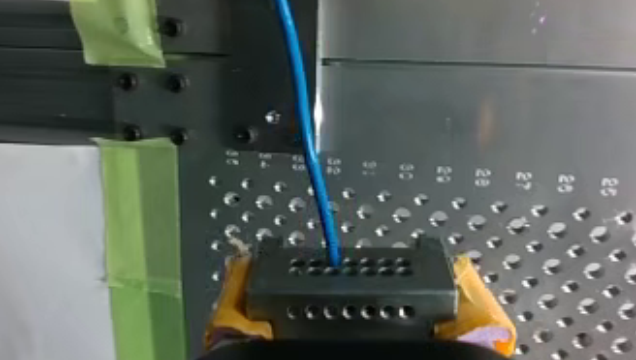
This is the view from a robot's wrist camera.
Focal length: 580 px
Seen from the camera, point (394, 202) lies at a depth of 0.316m.
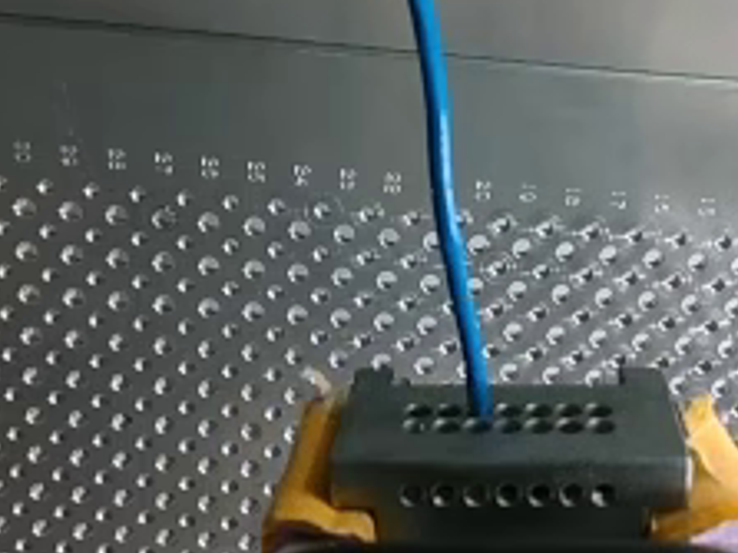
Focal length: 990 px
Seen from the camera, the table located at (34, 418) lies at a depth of 0.497m.
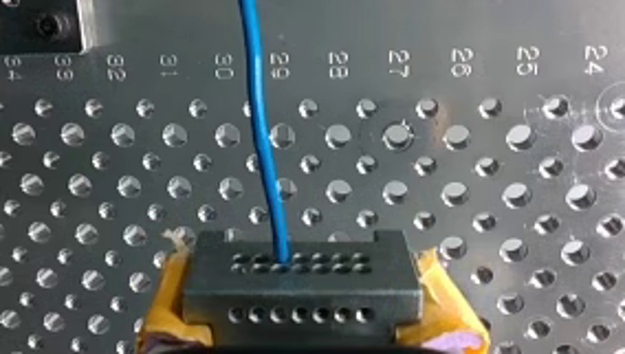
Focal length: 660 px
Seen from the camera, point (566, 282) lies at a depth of 0.234m.
